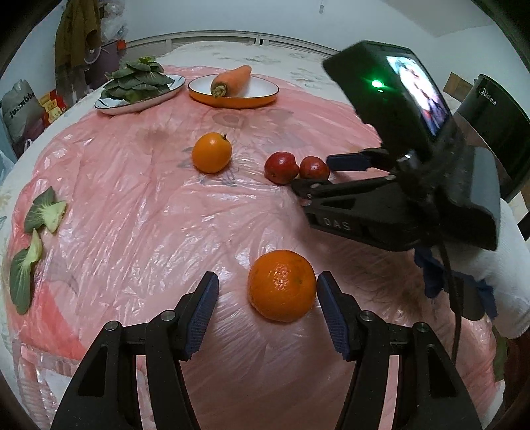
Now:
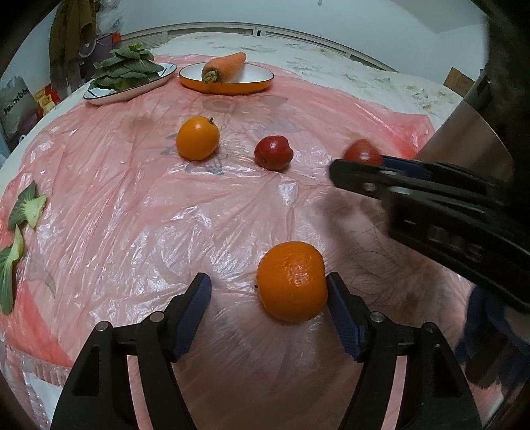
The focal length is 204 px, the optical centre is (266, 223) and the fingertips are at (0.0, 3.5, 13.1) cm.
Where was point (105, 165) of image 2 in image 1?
[125, 176]
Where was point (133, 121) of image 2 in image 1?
[148, 133]
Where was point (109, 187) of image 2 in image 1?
[130, 196]
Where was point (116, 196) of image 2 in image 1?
[139, 206]
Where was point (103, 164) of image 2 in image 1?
[123, 175]
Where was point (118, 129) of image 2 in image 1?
[134, 141]
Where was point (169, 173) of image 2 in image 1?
[186, 185]
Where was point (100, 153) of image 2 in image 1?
[119, 164]
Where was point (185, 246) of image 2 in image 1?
[204, 250]
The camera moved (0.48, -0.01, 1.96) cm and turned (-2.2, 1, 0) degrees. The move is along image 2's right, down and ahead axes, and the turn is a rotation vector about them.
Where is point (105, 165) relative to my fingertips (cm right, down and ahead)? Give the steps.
Same point in image 1: (125, 176)
Lens distortion: too large to triangulate
Depth: about 13.8 cm
Right of the camera: about -14.7 cm
Down from the camera: about -5.3 cm
Offset = (right, down, depth) - fingertips = (-14.7, -5.3, 13.8) - (0.0, 3.5, 13.1) = (-14.7, -8.8, 0.7) cm
Between the fingers? no
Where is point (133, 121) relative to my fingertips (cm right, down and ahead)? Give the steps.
Same point in image 1: (148, 133)
Lens distortion: too large to triangulate
Depth: about 17.9 cm
Right of the camera: about -15.5 cm
Down from the camera: about -12.0 cm
Offset = (right, down, depth) - fingertips = (-15.5, -12.0, 17.9) - (0.0, 3.5, 13.1) = (-15.5, -15.5, 4.8) cm
Between the fingers? no
